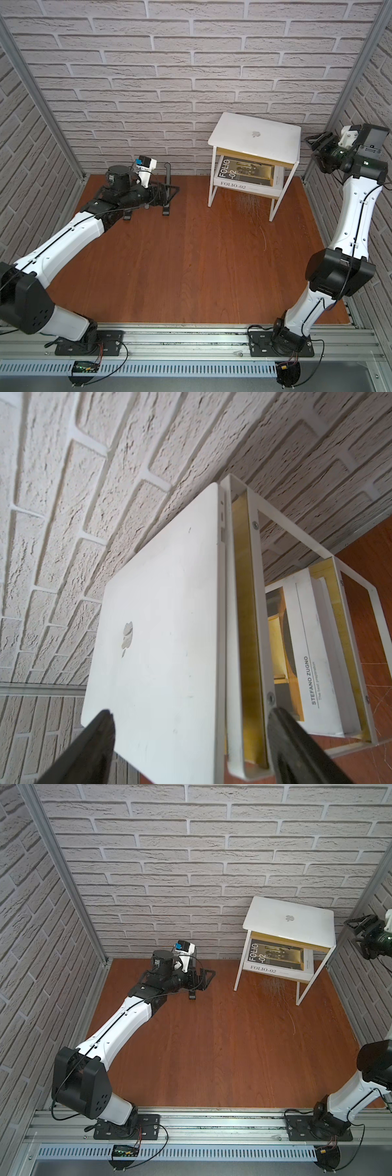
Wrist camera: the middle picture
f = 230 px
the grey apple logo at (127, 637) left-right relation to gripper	left
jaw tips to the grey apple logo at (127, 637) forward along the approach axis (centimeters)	16
